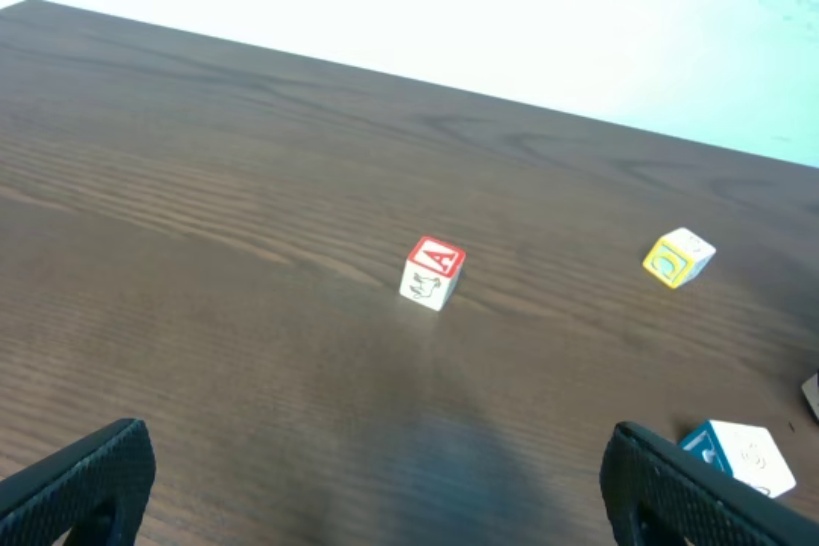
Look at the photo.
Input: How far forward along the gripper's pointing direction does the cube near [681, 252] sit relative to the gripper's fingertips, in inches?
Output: 10.1 inches in the pointing direction.
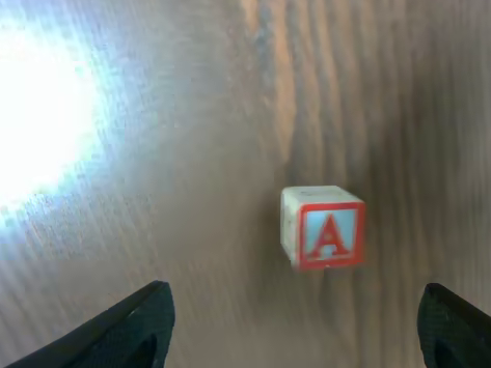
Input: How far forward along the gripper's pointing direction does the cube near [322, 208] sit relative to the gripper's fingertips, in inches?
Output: 2.1 inches in the pointing direction.
